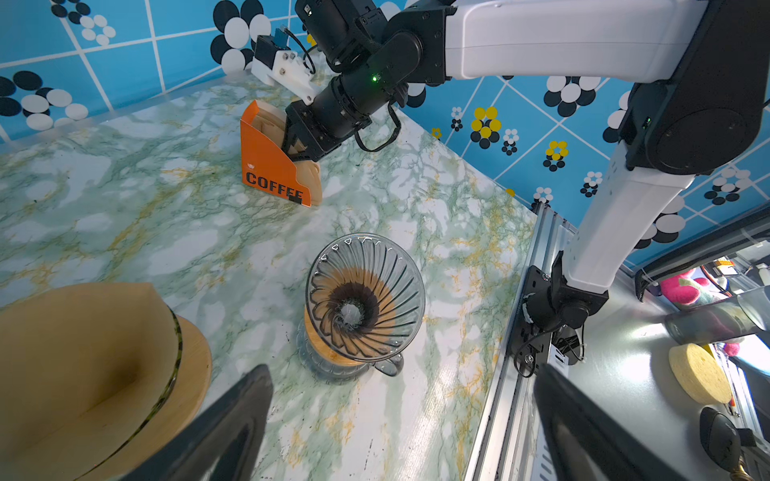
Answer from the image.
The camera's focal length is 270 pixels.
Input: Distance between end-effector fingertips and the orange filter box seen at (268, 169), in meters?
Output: 0.395 m
